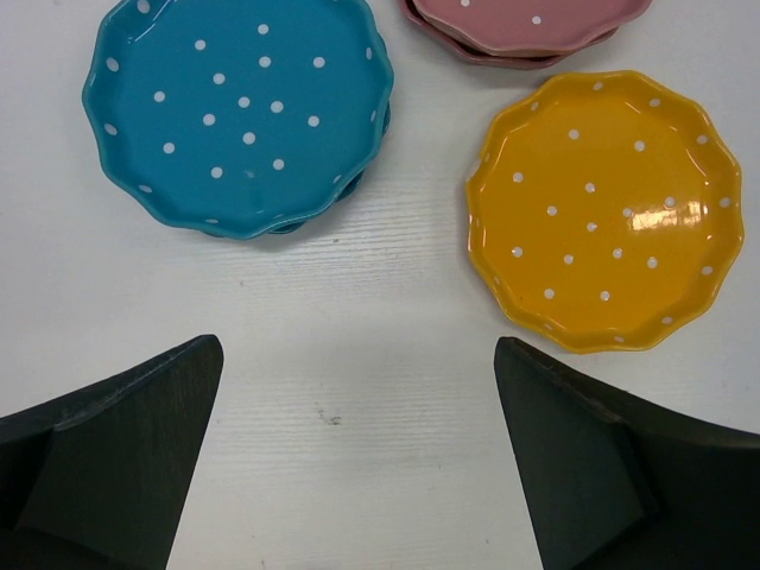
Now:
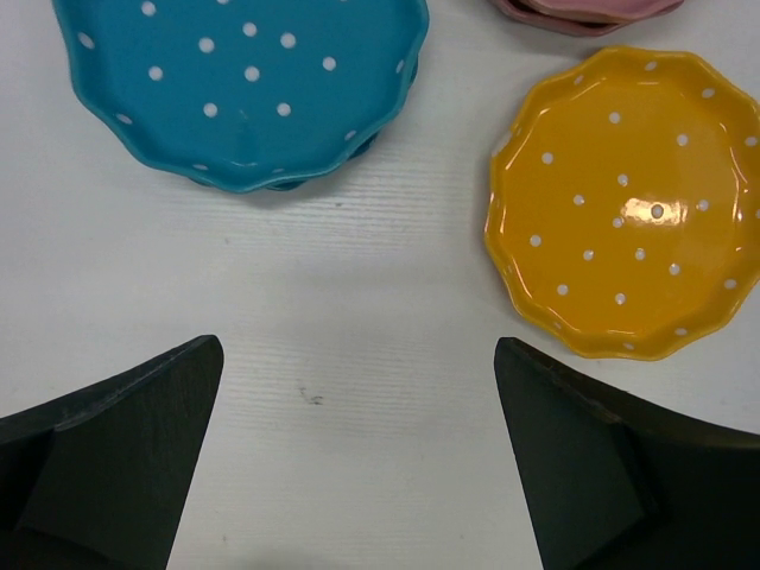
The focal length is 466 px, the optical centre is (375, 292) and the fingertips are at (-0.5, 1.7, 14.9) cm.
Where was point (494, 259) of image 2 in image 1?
[480, 273]
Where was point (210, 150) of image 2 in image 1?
[219, 205]
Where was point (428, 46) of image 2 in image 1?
[398, 95]
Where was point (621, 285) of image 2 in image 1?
[604, 283]
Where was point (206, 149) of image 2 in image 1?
[215, 205]
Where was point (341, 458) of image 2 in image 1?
[363, 474]
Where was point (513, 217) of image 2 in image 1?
[493, 234]
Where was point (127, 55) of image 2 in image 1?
[145, 136]
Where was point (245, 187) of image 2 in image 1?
[251, 233]
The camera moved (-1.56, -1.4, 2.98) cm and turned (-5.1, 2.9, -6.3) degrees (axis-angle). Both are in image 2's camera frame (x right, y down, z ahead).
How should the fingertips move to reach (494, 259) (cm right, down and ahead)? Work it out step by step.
In image 1: (480, 273)
Lens distortion: small
Without the rotation = (480, 273) rotated by (5.1, -2.9, 6.3) degrees = (460, 242)
Parallax in x = 460 − 494 = -34 px
Pixels from centre = 460 − 375 = 85 px
Depth = (focal length × move right − pixels from centre × move ahead) ÷ parallax = (466 × (-1.56) − 85 × 2.98) ÷ (-34) = (-726.96 − 253.3) ÷ (-34) = -980.26 ÷ (-34) = 28.8 cm
Right of the camera = (x − centre x) × depth ÷ focal length = (494 − 375) × 28.8 ÷ 466 = 7.4 cm
Down from the camera = (y − centre y) × depth ÷ focal length = (259 − 292) × 28.8 ÷ 466 = -2.0 cm
Offset = (right, down, depth) − fingertips = (7.4, -2.0, 28.8) − (-0.5, 1.7, 14.9) = (7.9, -3.7, 13.9) cm
Would the fingertips close on that exact spot? no
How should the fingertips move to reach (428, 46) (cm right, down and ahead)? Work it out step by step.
In image 1: (398, 95)
Lens distortion: small
Without the rotation = (398, 95) rotated by (5.1, -2.9, 6.3) degrees = (400, 47)
Parallax in x = 400 − 428 = -28 px
Pixels from centre = 400 − 375 = 25 px
Depth = (focal length × move right − pixels from centre × move ahead) ÷ parallax = (466 × (-1.56) − 25 × 2.98) ÷ (-28) = (-726.96 − 74.5) ÷ (-28) = -801.46 ÷ (-28) = 28.6 cm
Right of the camera = (x − centre x) × depth ÷ focal length = (428 − 375) × 28.6 ÷ 466 = 3.3 cm
Down from the camera = (y − centre y) × depth ÷ focal length = (46 − 292) × 28.6 ÷ 466 = -15.1 cm
Offset = (right, down, depth) − fingertips = (3.3, -15.1, 28.6) − (-0.5, 1.7, 14.9) = (3.8, -16.8, 13.7) cm
Would the fingertips close on that exact spot? no
